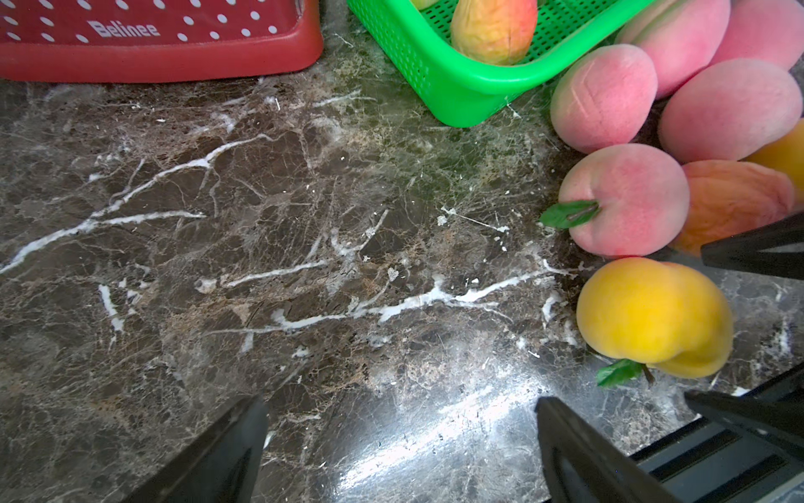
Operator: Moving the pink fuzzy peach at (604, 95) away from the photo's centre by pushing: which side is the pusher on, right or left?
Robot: left
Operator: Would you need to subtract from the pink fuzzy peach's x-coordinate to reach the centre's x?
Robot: yes
